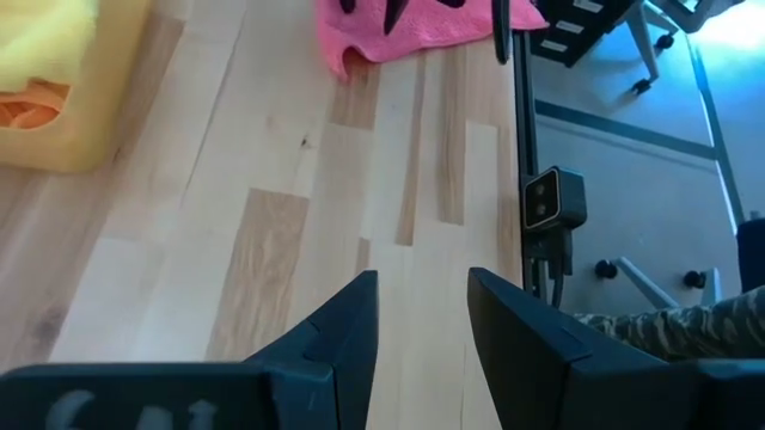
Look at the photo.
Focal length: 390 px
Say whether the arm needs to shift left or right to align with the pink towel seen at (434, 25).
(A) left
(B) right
(B) right
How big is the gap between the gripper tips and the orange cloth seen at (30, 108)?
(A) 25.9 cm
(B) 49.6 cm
(A) 25.9 cm
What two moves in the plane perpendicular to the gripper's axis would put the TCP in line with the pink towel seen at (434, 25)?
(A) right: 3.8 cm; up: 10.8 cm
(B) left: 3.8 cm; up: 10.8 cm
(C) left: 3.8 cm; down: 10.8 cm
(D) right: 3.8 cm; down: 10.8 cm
(A) right: 3.8 cm; up: 10.8 cm
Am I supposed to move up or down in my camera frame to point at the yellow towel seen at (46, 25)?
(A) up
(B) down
(A) up
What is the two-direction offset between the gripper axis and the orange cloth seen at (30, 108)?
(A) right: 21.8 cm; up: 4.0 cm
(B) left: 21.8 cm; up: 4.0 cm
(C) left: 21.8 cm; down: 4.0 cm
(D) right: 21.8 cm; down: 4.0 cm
(B) left: 21.8 cm; up: 4.0 cm
